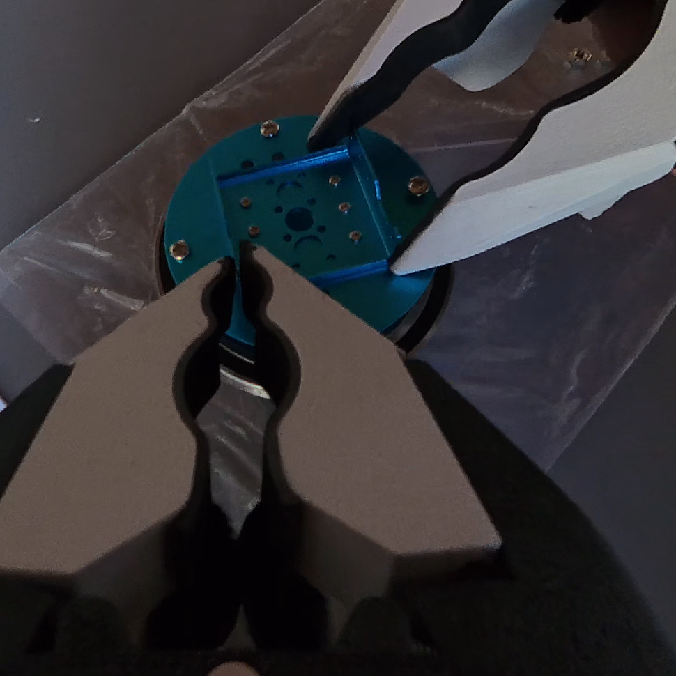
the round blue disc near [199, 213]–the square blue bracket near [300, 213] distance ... 3.0 centimetres
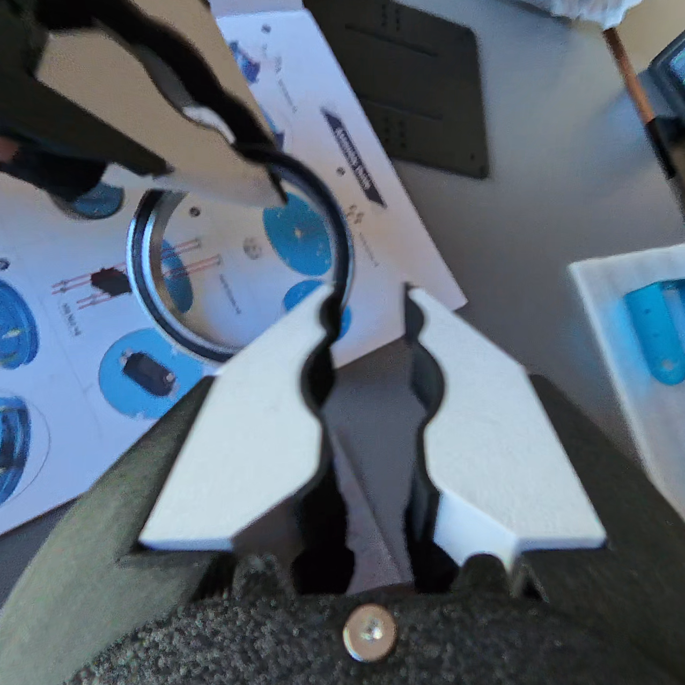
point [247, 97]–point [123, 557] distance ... 16.6 centimetres
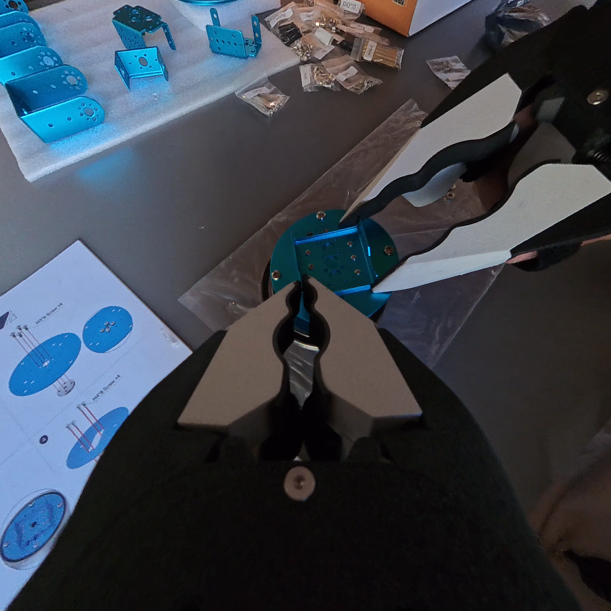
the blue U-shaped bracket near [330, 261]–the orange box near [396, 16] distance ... 36.3 centimetres
